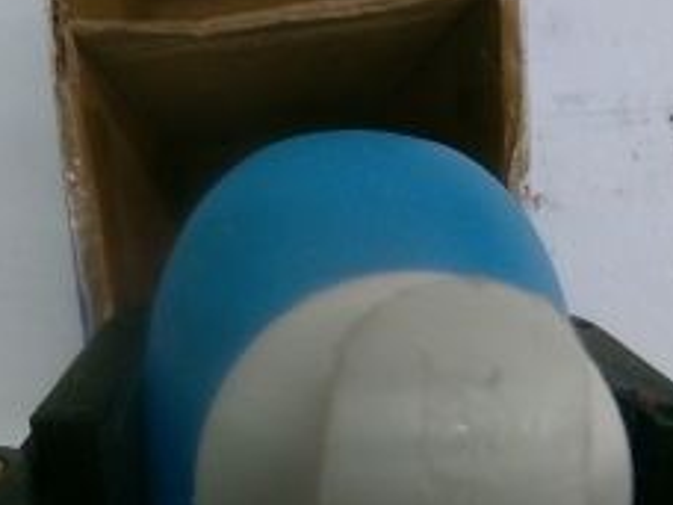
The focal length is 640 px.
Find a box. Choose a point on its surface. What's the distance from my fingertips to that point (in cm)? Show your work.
Where the fingertips would meet: pixel (335, 350), depth ≈ 11.4 cm
Box: pixel (225, 51), depth ≈ 15.5 cm
Forward = object depth - fingertip depth = 15.5 - 11.4 = 4.1 cm
Right of the fingertips ≈ -2.3 cm
Down from the fingertips ≈ -6.9 cm
Total distance = √(forward² + right² + down²) = √(4.1² + (-2.3)² + (-6.9)²) = 8.3 cm
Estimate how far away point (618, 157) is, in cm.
30.5
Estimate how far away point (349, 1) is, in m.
0.142
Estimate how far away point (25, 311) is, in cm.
31.1
